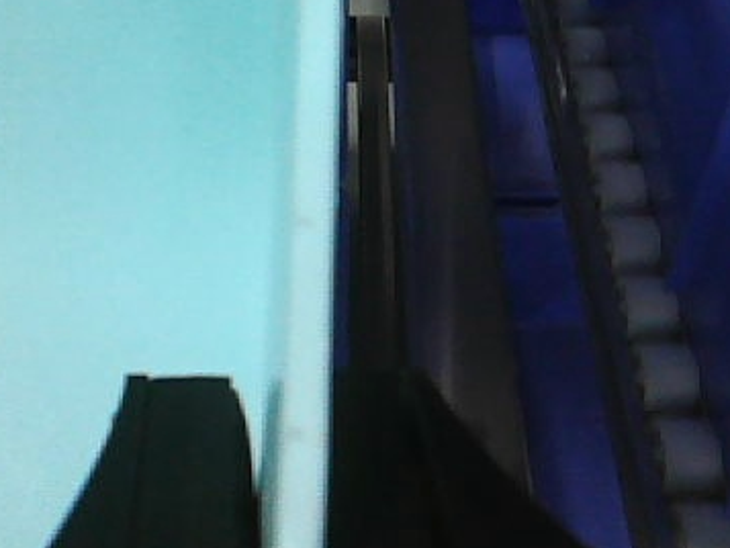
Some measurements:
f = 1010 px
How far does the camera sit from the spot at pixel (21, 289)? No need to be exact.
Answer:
Approximately 8 inches.
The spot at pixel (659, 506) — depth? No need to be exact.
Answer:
I'd estimate 16 inches.
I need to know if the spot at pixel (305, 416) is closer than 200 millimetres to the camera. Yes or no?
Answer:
yes
